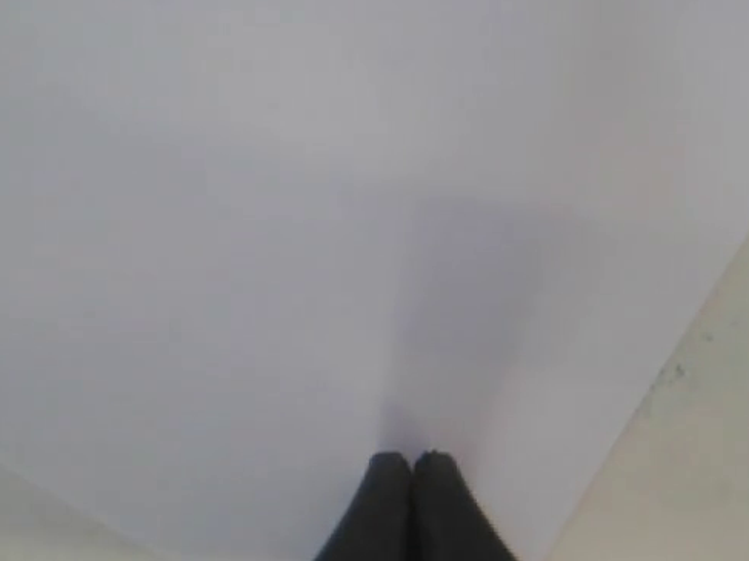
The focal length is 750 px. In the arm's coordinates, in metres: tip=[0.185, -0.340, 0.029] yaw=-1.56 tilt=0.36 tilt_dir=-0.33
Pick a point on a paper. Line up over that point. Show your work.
Paper: at (294, 205)
Going straight down, the gripper lands at: (403, 494)
Error right in the image: about -0.018 m
Error up in the image: about 0.048 m
Image right, in the arm's axes = (cos(yaw), sin(yaw)) = (cos(-1.56), sin(-1.56)) = (0.011, -1.000)
Image up, in the arm's axes = (-sin(yaw), cos(yaw)) = (1.000, 0.011)
Move = error right * image right + error up * image up = -0.018 * (0.011, -1.000) + 0.048 * (1.000, 0.011) = (0.048, 0.019) m
New position = tip + move = (0.185, -0.340) + (0.048, 0.019) = (0.233, -0.321) m
Length of the move = sqrt(0.048^2 + 0.019^2) = 0.052 m
Already lined up (within 0.02 m)? 0.052 >= 0.02, so no
